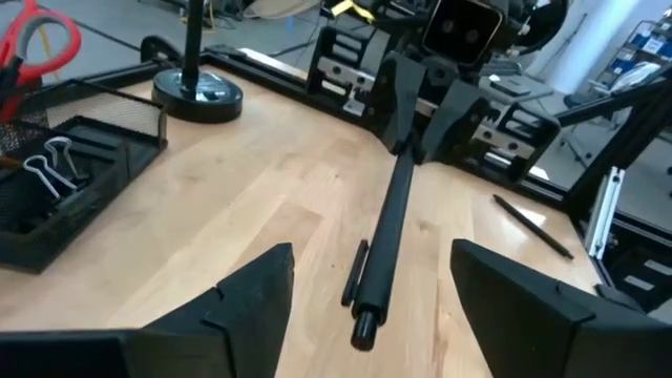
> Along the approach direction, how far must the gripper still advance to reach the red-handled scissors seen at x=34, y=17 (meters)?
Around 0.184 m.
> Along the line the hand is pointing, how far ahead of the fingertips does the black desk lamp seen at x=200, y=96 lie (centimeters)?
Around 39.2 cm.
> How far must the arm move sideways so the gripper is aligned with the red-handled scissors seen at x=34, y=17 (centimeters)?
23.8 cm left.
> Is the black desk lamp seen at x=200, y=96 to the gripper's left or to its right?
Left.
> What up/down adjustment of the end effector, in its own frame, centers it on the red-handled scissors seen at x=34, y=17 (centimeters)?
9.2 cm up.
